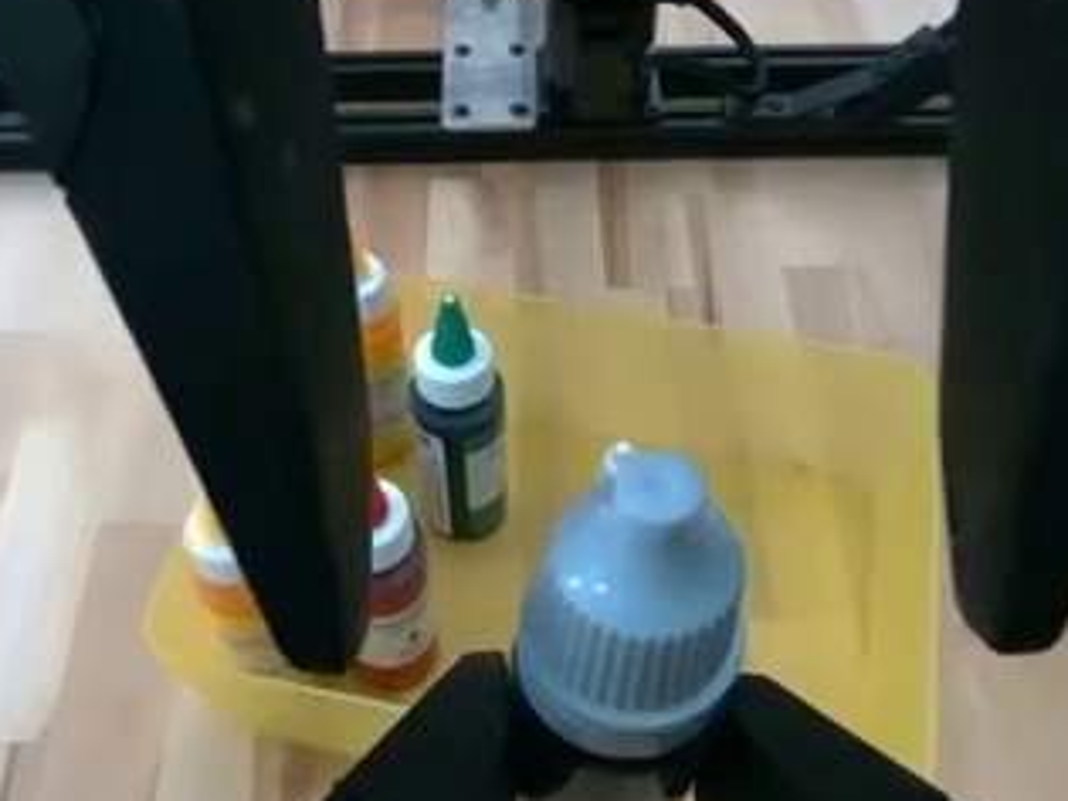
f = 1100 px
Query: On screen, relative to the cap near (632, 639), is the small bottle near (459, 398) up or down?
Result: Up.
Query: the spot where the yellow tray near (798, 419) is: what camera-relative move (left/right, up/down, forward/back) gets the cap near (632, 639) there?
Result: Right by 11.2 centimeters / up by 5.0 centimeters / forward by 39.5 centimeters.
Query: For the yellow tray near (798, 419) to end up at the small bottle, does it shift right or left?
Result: Left.
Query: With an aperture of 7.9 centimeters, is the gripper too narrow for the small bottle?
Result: Nope.
